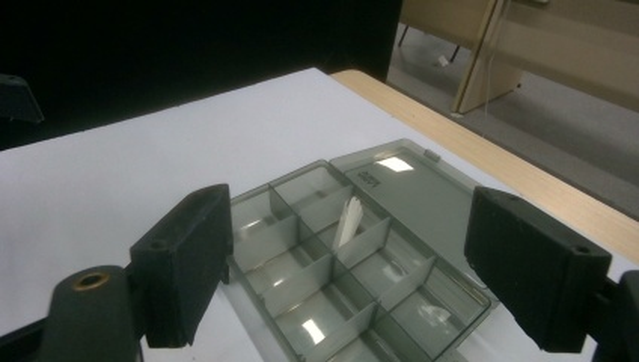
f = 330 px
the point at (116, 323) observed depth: 41 millimetres.
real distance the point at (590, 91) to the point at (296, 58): 1182 millimetres.
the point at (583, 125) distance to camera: 1680 millimetres.
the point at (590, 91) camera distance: 1280 millimetres.
